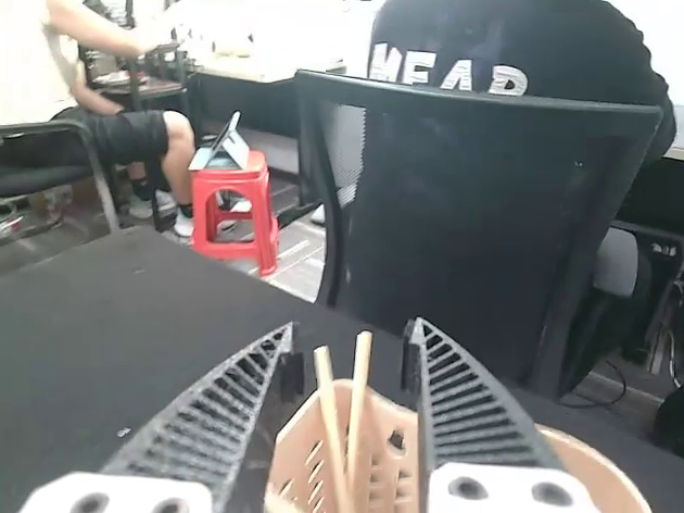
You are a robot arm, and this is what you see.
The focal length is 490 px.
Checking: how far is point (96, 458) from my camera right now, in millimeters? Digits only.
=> 365
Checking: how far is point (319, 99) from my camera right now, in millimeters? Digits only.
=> 650
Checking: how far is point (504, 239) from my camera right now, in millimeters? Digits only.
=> 643
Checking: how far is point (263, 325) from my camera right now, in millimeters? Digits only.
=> 484
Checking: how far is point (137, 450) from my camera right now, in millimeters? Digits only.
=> 84
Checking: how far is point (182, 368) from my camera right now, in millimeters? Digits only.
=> 435
